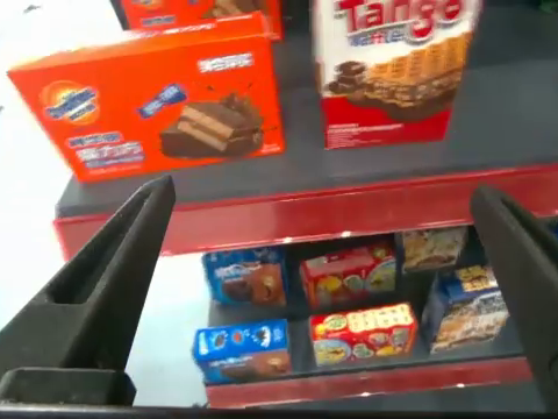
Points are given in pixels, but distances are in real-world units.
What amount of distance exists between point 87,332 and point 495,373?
61.1cm

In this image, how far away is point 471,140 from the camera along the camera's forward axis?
29.2 cm

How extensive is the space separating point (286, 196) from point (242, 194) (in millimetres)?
32

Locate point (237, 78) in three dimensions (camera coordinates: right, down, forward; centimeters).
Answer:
(-2.7, -8.6, 25.1)

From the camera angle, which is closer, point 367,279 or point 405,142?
point 405,142

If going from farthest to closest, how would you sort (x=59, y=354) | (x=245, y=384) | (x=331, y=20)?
(x=245, y=384)
(x=331, y=20)
(x=59, y=354)

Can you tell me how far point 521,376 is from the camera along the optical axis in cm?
53.3

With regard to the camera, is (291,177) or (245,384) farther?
(245,384)

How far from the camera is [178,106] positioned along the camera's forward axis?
0.860ft

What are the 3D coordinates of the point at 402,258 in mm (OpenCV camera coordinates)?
(202, 81, 614)

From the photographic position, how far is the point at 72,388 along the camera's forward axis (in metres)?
0.07

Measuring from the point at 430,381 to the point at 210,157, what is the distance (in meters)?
0.47

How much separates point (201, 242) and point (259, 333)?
262mm

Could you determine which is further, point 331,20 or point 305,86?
point 305,86

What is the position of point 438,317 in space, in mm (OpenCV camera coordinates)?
(209, 141, 488)

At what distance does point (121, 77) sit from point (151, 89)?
0.74 inches

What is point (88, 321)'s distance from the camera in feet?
0.25

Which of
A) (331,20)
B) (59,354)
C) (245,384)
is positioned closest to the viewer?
(59,354)

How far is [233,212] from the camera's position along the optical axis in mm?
280

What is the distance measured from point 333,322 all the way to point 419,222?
0.881 feet

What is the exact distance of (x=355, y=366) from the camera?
0.53 m

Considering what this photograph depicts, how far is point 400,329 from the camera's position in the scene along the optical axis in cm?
50.2

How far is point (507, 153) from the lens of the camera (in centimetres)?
27.8
